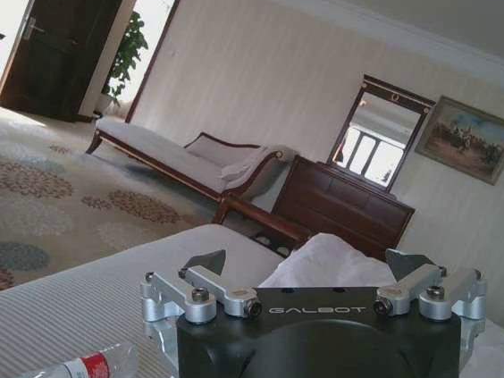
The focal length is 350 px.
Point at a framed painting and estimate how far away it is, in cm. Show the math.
Position in the image: (467, 136)
Edges: (455, 169), (481, 110)
Apparent size = sqrt((481 - 455)^2 + (169 - 110)^2) = 64 px
Real size: about 61.6 cm
Depth = focal length * real size / apparent size = 350 * 61.6 / 64 = 336.9 cm
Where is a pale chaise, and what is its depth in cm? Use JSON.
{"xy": [184, 155], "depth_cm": 358.8}
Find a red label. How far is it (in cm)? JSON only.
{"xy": [96, 369], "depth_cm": 55.4}
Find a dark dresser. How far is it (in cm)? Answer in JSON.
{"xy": [345, 208], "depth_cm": 320.1}
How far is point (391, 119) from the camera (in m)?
3.546
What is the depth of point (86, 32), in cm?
413.0
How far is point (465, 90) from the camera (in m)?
3.421
